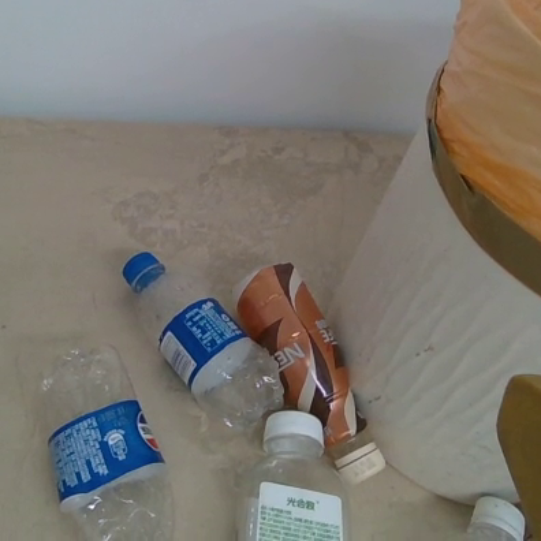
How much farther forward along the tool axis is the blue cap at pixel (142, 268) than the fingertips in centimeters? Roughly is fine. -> That'd be 29 cm.
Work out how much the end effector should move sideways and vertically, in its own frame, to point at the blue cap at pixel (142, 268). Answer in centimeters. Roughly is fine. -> Move the gripper 7 cm left and 16 cm down.
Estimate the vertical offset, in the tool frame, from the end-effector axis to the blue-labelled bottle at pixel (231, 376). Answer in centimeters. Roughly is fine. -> It's 19 cm down in the gripper's frame.
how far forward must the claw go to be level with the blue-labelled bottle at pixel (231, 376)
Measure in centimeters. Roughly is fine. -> 20 cm along the approach axis.
